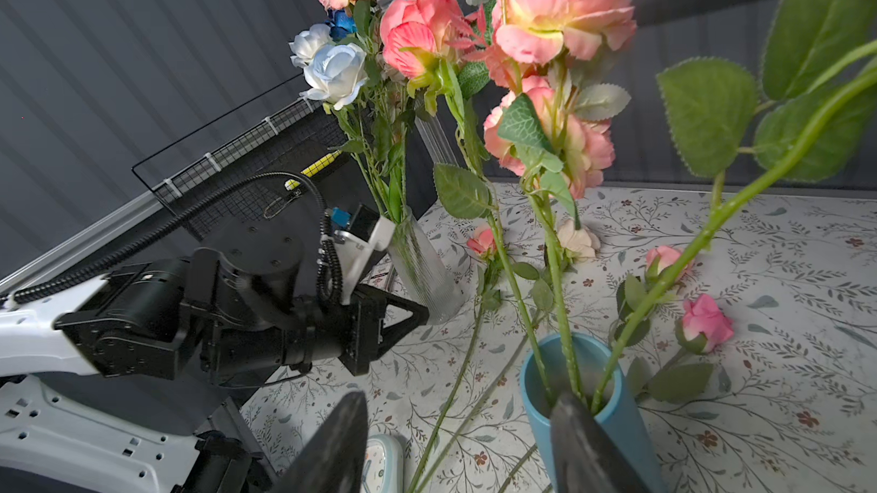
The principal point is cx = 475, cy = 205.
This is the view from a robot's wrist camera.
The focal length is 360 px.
(1) pos of the bright pink rose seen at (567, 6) relative to cam, x right, y down, z forward, in centimeters
Solution: (5.0, -8.6, 16.8)
(2) What move, in centimeters along the camera axes (x right, y down, z forward), would bring the gripper's fingertips exactly to the blue vase?
Solution: (10.2, 7.8, 13.7)
(3) From the spot where the gripper fingertips meet, where is the green leaf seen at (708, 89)? I want three numbers in centimeters, along the camera axes x right, y down, z forward.
Solution: (8.3, -8.6, 2.6)
(4) In the camera frame (x right, y down, z forward), what are the coordinates of the flower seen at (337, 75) if the origin is placed at the point where the gripper's fingertips meet? Use centimeters.
Solution: (-13.4, -18.2, 30.4)
